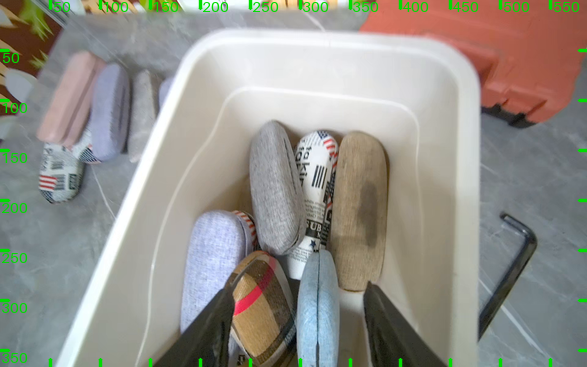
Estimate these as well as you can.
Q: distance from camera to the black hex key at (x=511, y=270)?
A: ~9.8 inches.
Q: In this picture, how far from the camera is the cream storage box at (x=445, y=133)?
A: ~5.6 inches.
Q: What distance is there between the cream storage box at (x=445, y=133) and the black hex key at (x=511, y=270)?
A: ~9.1 inches.
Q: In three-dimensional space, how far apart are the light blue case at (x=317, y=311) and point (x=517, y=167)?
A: ~13.1 inches.
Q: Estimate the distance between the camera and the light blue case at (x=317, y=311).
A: ~5.9 inches.
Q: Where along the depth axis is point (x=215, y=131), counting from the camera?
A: ~8.6 inches.
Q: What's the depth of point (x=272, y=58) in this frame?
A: ~7.3 inches.
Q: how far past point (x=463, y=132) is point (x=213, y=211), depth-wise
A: ~2.9 inches.
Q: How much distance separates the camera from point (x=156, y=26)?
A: ~18.6 inches.
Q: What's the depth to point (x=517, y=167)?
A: ~10.9 inches.
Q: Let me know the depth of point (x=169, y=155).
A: ~6.7 inches.
